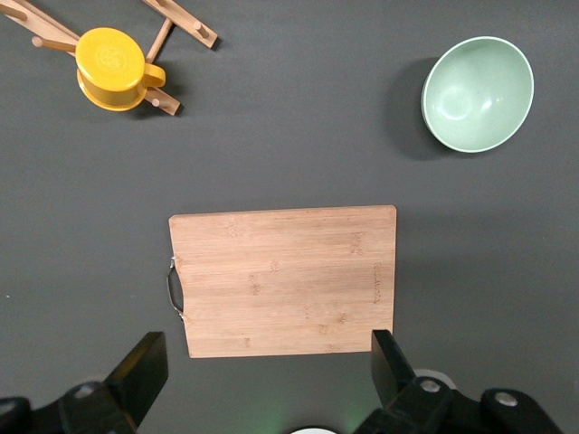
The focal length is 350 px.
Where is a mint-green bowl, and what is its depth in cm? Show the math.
Location: (477, 92)
Edges: (441, 57), (515, 131)
Span in the image = √((515 - 441)² + (131 - 57)²) = 105 px
Physical span ≈ 13.3 cm
Distance from the camera = focal length × physical span / span in the image = 350 × 13.3 / 105 = 44.3 cm
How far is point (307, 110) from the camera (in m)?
0.479
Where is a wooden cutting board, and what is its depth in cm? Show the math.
Location: (290, 280)
Edges: (182, 286), (393, 277)
Span in the image = √((393 - 182)² + (286 - 277)²) = 211 px
Physical span ≈ 32.3 cm
Distance from the camera = focal length × physical span / span in the image = 350 × 32.3 / 211 = 53.6 cm
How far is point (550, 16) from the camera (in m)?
0.449
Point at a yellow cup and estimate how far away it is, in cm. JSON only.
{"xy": [115, 77], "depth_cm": 37.1}
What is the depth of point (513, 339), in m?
0.572
